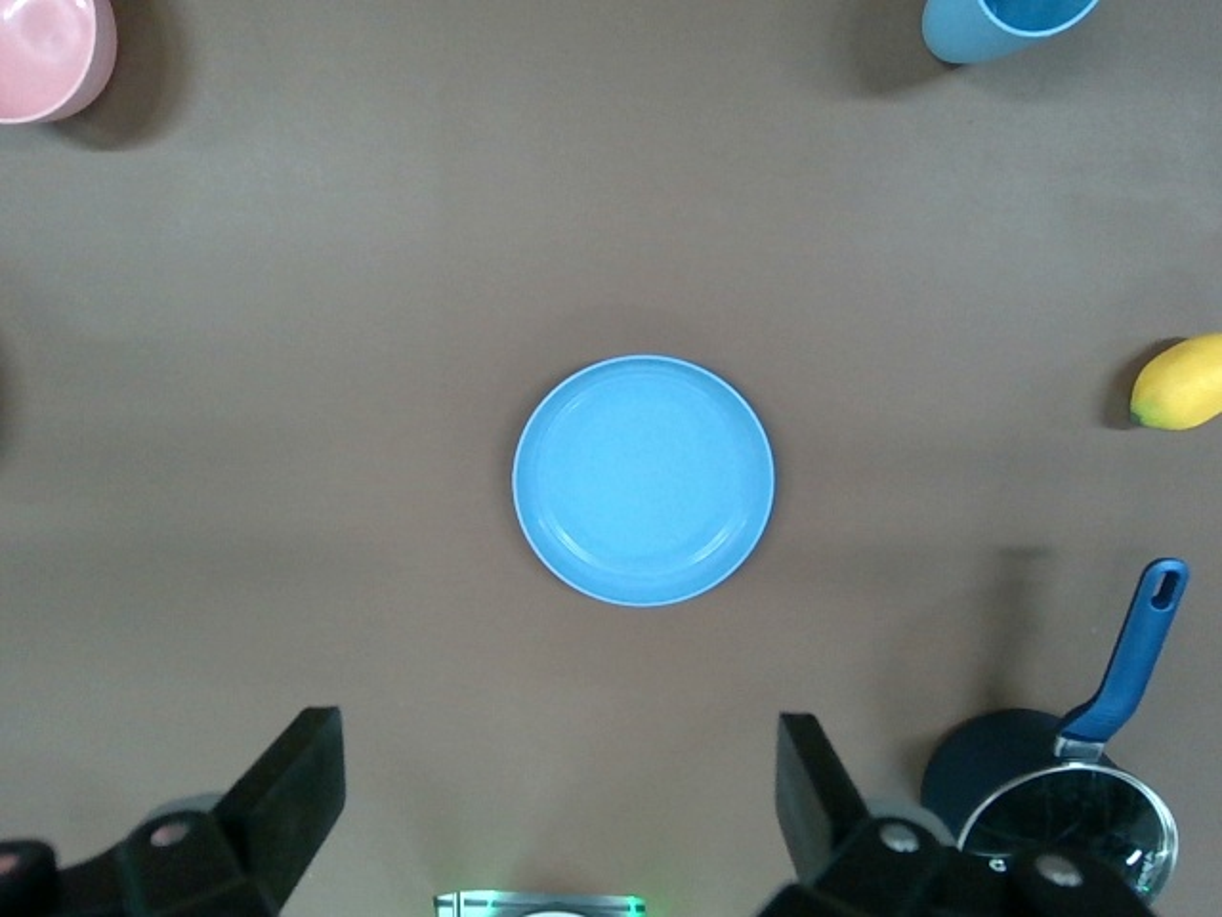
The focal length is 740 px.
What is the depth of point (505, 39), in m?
0.512
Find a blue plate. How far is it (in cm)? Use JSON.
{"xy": [642, 463], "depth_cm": 57.5}
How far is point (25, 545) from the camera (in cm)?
60.6
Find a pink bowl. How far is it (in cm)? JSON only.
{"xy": [58, 42], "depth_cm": 51.1}
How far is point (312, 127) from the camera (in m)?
0.527
